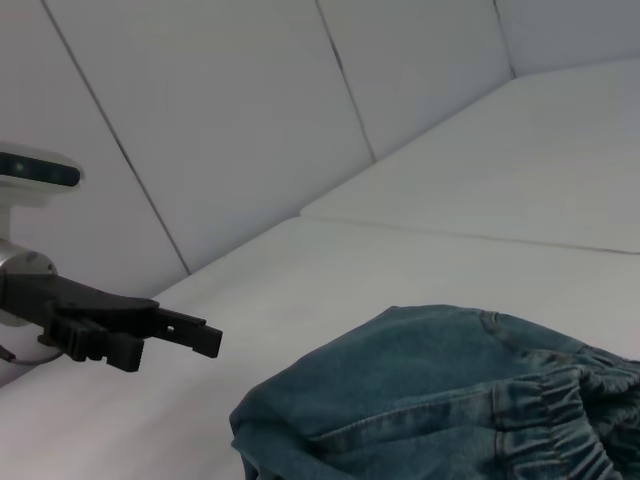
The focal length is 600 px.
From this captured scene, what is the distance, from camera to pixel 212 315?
2.460 feet

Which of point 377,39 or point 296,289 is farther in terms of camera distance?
point 377,39

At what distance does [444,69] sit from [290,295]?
62.6 centimetres

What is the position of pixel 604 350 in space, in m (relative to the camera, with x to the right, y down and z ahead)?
(0.172, 0.068, 0.379)

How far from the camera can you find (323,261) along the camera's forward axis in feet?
2.53

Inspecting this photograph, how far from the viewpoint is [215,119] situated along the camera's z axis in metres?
0.91

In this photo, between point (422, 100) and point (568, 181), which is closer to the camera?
point (568, 181)

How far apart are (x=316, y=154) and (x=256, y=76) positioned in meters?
0.16

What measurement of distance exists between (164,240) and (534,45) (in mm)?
761

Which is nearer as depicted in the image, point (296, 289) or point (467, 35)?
point (296, 289)

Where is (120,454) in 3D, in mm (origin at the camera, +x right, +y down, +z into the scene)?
(-182, 188, 539)

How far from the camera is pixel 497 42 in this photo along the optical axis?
1.19m

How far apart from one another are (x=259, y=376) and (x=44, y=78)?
49.7cm

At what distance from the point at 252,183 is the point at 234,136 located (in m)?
0.08

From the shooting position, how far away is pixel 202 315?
76.3 centimetres

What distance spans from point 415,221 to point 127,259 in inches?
16.58

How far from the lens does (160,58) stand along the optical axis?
2.808ft

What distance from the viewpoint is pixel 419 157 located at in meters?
1.02

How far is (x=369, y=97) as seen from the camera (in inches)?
41.55

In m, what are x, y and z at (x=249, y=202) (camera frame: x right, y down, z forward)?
(-0.124, -0.063, 0.969)

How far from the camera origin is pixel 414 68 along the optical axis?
1094mm
